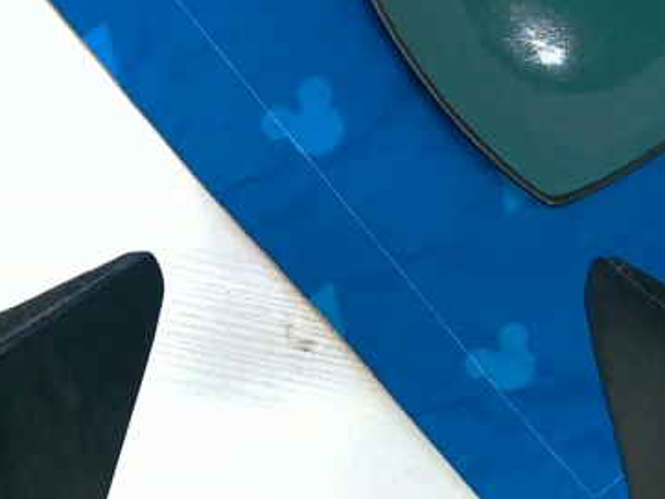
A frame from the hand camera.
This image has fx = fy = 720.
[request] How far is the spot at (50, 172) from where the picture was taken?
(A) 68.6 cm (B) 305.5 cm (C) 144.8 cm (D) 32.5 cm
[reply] D
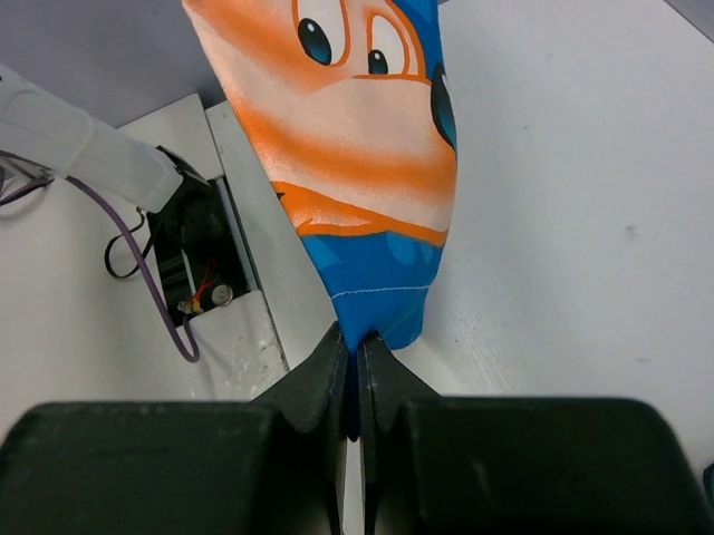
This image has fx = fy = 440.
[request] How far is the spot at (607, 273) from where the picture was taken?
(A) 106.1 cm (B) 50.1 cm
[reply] B
